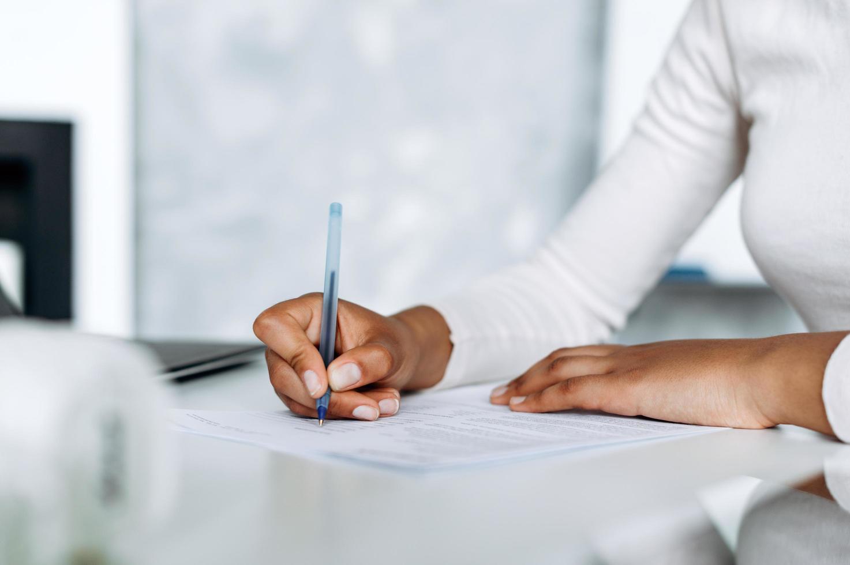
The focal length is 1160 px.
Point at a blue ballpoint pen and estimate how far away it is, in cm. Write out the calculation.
Position in the image: (330, 301)
Endpoints: (319, 425), (337, 202)
Apparent span = √((337 - 319)² + (425 - 202)²) = 224 px
Physical span ≈ 14.3 cm
Distance from the camera = focal length · physical span / apparent span = 1160 · 14.3 / 224 = 74.1 cm
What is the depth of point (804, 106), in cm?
93.8
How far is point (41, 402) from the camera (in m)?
0.455
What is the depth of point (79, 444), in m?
0.461
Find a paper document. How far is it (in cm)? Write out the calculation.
Position in the image: (429, 430)
Endpoints: (174, 426), (710, 430)
Apparent span = √((710 - 174)² + (430 - 426)²) = 536 px
Physical span ≈ 32.7 cm
Distance from the camera = focal length · physical span / apparent span = 1160 · 32.7 / 536 = 70.8 cm
